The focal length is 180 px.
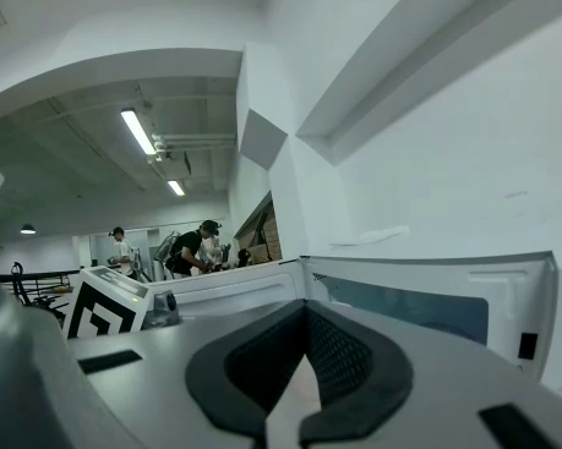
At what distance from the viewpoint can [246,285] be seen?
0.320 meters

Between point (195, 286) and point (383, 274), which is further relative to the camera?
point (195, 286)

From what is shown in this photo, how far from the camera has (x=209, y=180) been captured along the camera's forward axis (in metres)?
4.936

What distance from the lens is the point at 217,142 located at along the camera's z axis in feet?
9.499

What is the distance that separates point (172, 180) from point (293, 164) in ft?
14.451

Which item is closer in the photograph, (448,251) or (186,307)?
(448,251)

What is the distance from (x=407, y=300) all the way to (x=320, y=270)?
30.7 centimetres

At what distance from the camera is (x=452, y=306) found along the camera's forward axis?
0.283 m

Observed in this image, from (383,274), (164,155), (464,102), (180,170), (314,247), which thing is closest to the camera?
(383,274)

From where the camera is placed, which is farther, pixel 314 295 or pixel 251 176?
pixel 251 176

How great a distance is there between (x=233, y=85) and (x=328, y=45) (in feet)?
7.496

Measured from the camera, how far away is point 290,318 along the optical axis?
0.314ft

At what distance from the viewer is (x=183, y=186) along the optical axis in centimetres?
505.5

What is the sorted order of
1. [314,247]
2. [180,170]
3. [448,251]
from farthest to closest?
1. [180,170]
2. [314,247]
3. [448,251]

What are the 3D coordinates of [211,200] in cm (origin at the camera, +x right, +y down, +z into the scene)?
(-211.8, -71.6, 551.2)

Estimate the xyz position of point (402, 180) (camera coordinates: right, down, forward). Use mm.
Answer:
(352, -127, 459)

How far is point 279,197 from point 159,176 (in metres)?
3.979

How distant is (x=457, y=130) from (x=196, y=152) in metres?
4.231

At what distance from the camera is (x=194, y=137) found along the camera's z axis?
2.652 m

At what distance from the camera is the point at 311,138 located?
0.753 metres

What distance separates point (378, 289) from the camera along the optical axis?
413 millimetres

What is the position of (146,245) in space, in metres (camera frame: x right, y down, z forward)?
(-4.095, 0.670, 5.152)

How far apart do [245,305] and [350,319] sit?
0.279 metres
